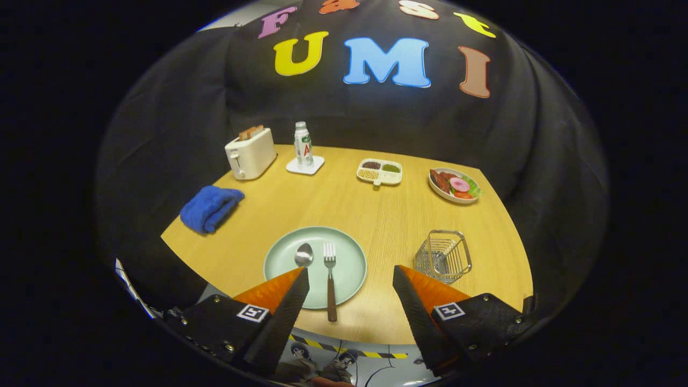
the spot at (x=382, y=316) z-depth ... 23.4 centimetres
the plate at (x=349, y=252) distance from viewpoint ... 34.3 centimetres
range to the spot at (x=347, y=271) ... 30.9 centimetres
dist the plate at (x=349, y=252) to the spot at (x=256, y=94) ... 97.7 centimetres
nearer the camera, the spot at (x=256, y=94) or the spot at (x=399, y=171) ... the spot at (x=399, y=171)
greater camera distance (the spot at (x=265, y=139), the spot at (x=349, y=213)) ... the spot at (x=265, y=139)
